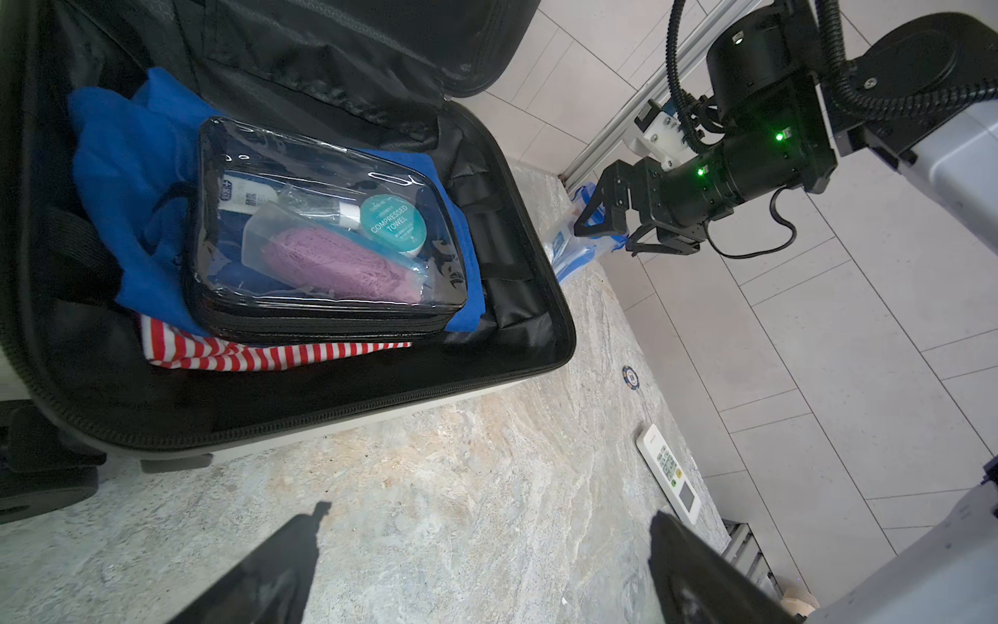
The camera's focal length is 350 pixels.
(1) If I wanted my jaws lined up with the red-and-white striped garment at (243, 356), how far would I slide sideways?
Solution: 15.2 centimetres to the left
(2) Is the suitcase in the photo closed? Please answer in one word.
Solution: No
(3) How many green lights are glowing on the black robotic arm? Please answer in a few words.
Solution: Two green lights
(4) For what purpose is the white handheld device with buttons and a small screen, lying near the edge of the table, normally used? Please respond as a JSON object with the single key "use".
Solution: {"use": "controlling an appliance remotely"}
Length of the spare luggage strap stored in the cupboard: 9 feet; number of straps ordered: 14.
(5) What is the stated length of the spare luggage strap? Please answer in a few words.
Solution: 9 feet
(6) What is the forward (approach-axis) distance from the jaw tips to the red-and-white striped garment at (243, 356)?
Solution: roughly 13.4 centimetres
